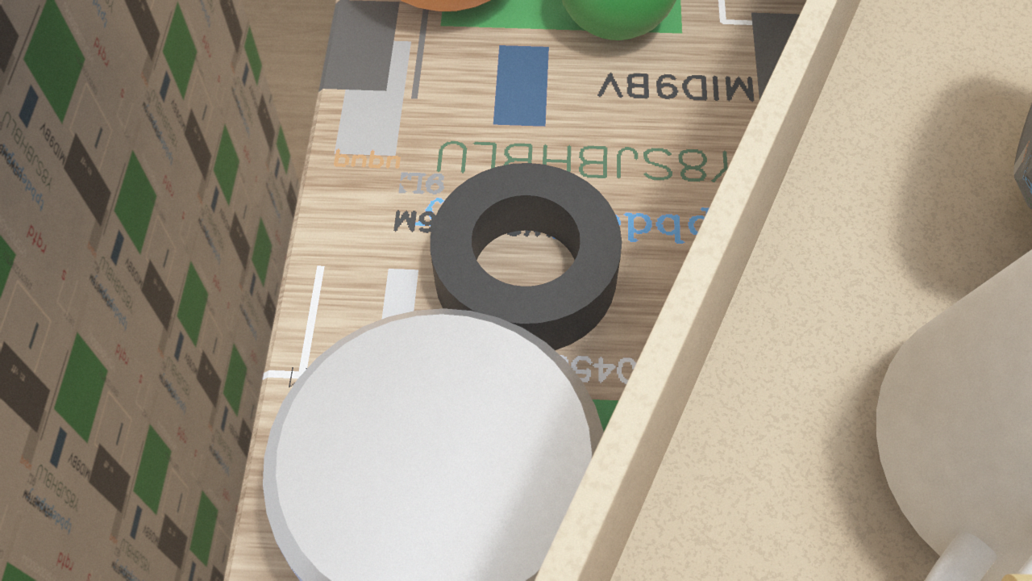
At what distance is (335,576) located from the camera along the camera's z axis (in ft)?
0.77

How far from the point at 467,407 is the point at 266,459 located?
5.1 cm

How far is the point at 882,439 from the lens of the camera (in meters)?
0.27

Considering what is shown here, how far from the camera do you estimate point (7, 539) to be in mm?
654

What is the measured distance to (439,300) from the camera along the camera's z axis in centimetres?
31.1

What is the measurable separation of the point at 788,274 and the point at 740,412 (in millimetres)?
50

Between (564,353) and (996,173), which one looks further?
(996,173)

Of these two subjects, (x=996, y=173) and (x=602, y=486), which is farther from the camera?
(x=996, y=173)

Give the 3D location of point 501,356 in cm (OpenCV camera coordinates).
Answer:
(-0.4, 1.7, 26.3)

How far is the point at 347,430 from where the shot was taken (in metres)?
0.25

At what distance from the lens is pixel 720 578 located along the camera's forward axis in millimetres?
266

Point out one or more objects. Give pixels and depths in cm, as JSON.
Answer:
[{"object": "can", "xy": [428, 453], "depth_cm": 25.0}]

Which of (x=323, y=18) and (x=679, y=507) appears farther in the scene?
(x=323, y=18)

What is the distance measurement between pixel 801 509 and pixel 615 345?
7.0 centimetres

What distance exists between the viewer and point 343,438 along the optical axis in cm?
25.2

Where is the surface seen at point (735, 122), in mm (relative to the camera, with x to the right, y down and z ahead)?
(75, -57, 347)

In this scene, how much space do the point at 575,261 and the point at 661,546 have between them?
8.3cm

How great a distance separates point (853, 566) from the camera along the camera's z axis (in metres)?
0.27
